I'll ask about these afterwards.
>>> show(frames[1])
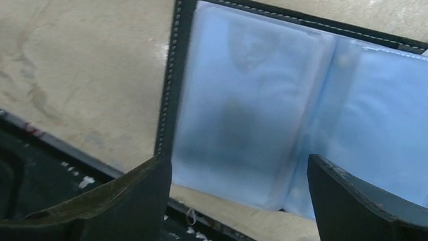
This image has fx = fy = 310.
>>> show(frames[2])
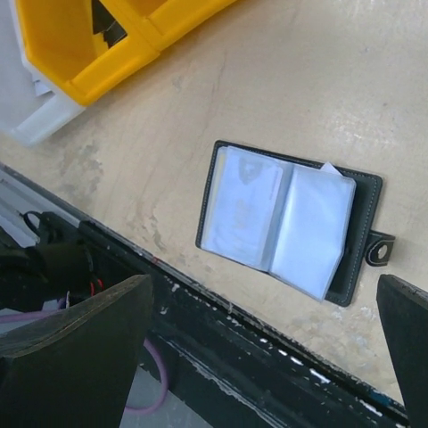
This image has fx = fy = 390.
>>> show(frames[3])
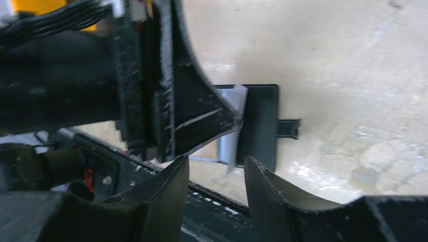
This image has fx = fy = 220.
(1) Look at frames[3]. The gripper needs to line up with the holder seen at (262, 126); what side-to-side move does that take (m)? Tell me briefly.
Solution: I'd say 0.055 m to the right.
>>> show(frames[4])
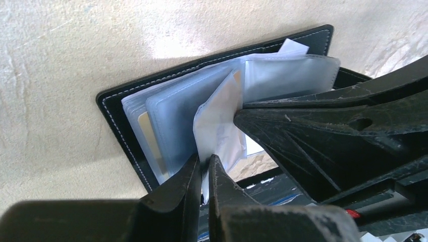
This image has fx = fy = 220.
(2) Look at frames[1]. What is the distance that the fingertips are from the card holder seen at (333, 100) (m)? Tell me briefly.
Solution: About 0.054 m.
